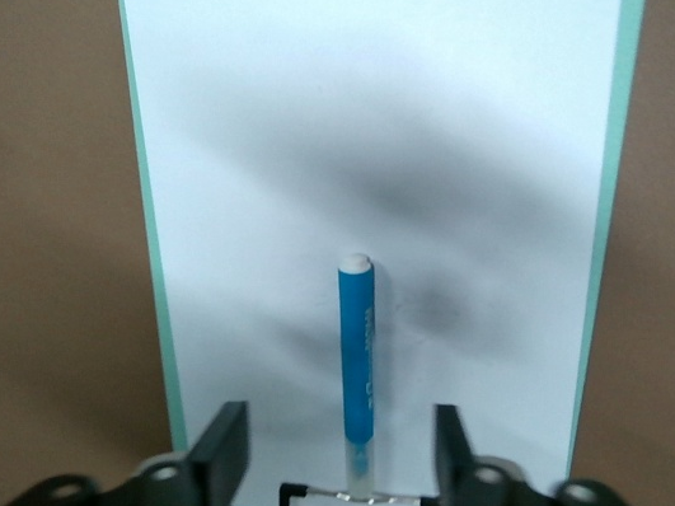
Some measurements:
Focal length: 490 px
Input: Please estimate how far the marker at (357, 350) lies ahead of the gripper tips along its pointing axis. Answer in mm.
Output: Roughly 73 mm ahead of the tips.
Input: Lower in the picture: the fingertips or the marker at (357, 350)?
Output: In the picture, the fingertips appear lower than the marker at (357, 350).
